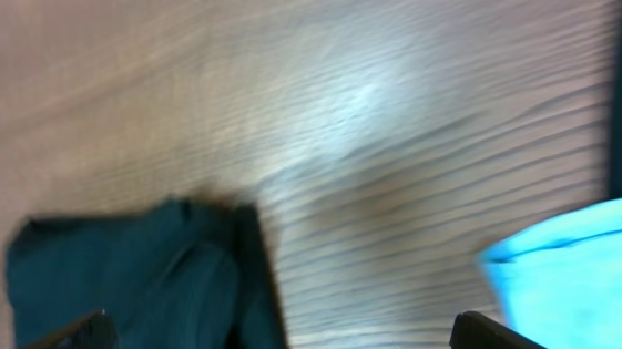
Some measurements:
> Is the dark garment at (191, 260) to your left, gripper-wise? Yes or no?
yes
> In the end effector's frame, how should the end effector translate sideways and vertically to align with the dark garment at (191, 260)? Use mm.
left: 57mm, down: 57mm
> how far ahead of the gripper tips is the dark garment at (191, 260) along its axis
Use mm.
around 114mm
